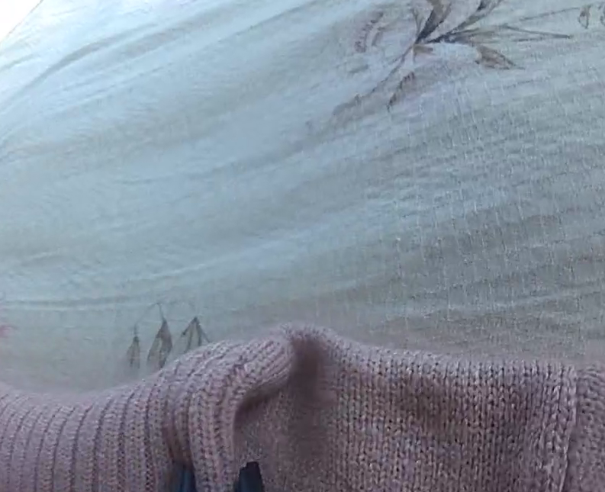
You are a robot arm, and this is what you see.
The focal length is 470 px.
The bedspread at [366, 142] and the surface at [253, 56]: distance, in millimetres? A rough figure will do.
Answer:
123 mm
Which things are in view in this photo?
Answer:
A pink knitted garment, a pale cloth with a leaf pattern, and the dark tips of a gripper.
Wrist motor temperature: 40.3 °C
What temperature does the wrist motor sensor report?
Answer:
The wrist motor temperature is 40.3 °C.
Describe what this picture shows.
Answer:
A pink knitted garment with a raised fold lies on a pale, leaf-patterned cloth, with dark gripper tips at the bottom edge.
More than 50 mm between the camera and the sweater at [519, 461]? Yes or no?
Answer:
yes
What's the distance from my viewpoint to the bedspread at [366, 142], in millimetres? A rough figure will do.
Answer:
181 mm
